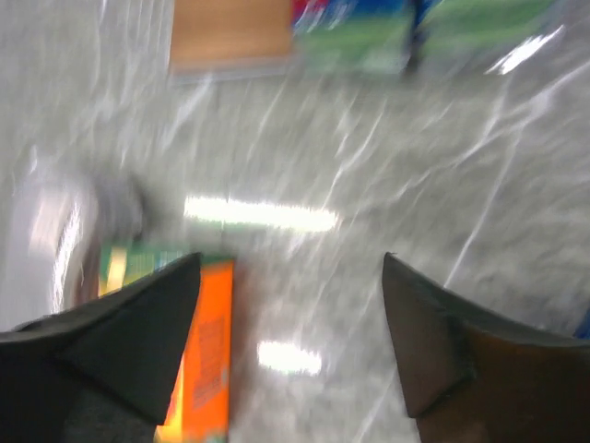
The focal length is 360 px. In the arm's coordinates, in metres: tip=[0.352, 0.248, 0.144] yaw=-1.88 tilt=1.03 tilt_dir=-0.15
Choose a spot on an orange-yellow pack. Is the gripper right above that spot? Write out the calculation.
Orange-yellow pack: pixel (197, 419)
Going straight down, the gripper lands at: (342, 266)
Gap right in the picture ≈ -0.090 m
Gap up in the picture ≈ -0.101 m
Picture right, in the arm's axes = (cos(yaw), sin(yaw)) = (cos(-1.88), sin(-1.88)) = (-0.304, -0.953)
Picture up, in the arm's axes = (-sin(yaw), cos(yaw)) = (0.953, -0.304)
Move = gap right · picture right + gap up · picture up = -0.090 · (-0.304, -0.953) + (-0.101) · (0.953, -0.304) = (-0.069, 0.116) m
Target = tip + move = (0.352, 0.248) + (-0.069, 0.116) = (0.283, 0.364) m
Length of the move = √((-0.069)² + 0.116²) = 0.135 m
Lined up (within 0.02 m)? 0.135 ≥ 0.02, so no
